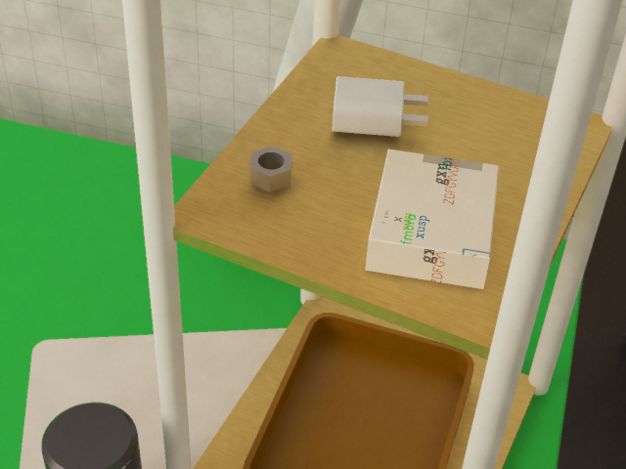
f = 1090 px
Q1. Work out how far the point at (515, 424) is from the camera's viewpoint.
A: 0.46 m B: 0.92 m
A1. B

Q2. Work out how far the box located at (433, 219) is from the camera's viewpoint.
A: 0.44 m B: 0.63 m
A2. B

Q3. Work out how far the nut located at (271, 168) is from the camera's viewpoint.
A: 0.40 m B: 1.21 m C: 0.70 m
A3. C

Q4. Work out how far the charger located at (374, 106) is from the camera's viewpoint.
A: 0.38 m B: 0.20 m C: 0.71 m
A4. C

Q5. Work out how far the point at (588, 340) is from the camera's viewpoint.
A: 2.16 m B: 4.06 m
A5. A

